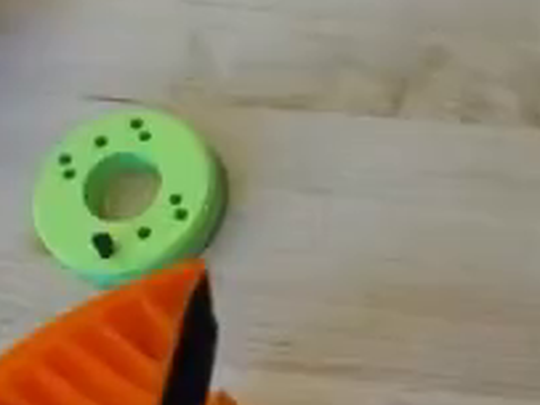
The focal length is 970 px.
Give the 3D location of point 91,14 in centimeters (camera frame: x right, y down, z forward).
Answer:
(-9.4, -10.2, 55.9)

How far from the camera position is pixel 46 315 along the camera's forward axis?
1.579 ft

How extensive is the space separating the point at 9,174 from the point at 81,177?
5.3cm

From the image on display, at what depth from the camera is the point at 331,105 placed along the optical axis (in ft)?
1.644

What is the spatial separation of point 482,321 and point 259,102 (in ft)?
0.542

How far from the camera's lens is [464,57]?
49.8cm

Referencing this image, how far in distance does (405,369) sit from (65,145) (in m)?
0.201

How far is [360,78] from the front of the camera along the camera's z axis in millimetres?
505

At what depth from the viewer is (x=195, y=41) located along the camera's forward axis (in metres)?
0.537

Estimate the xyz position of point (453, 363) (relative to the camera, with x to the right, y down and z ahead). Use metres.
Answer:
(0.082, 0.072, 0.427)

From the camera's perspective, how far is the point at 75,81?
0.541m

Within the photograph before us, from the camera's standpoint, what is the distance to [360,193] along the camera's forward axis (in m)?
0.475

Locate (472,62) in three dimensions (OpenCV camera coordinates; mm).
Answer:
(104, -72, 495)

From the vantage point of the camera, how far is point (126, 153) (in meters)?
0.491

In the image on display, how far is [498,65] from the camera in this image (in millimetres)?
491
